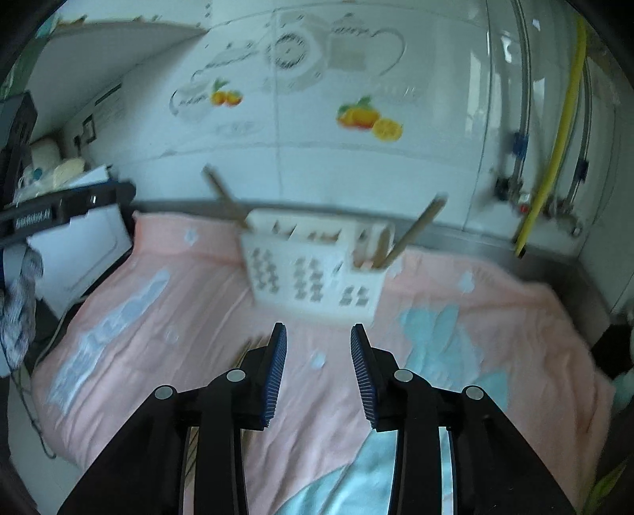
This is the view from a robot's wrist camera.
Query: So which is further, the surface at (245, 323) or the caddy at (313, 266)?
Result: The surface at (245, 323)
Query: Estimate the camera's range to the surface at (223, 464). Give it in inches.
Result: Approx. 1.6 in
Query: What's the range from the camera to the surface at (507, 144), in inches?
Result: Approx. 10.0 in
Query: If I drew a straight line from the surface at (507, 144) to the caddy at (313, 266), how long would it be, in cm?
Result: Approx. 35.8 cm
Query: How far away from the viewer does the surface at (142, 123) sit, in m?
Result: Approx. 0.372 m
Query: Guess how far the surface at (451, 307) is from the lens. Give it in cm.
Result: Approx. 37.9 cm
